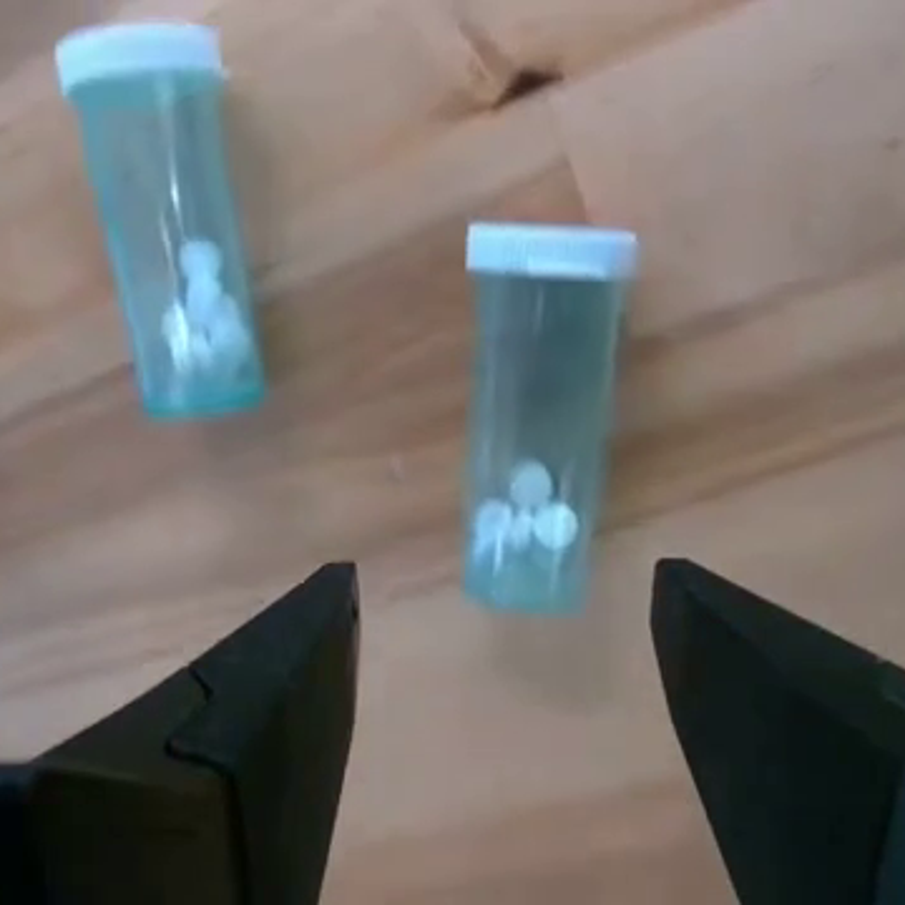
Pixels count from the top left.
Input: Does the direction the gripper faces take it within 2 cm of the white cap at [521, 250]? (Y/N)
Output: N
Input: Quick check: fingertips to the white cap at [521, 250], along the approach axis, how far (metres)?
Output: 0.036 m
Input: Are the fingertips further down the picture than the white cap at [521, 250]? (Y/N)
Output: Y
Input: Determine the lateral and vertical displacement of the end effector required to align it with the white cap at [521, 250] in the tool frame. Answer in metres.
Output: right: 0.002 m and up: 0.040 m
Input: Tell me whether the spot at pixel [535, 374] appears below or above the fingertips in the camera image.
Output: above
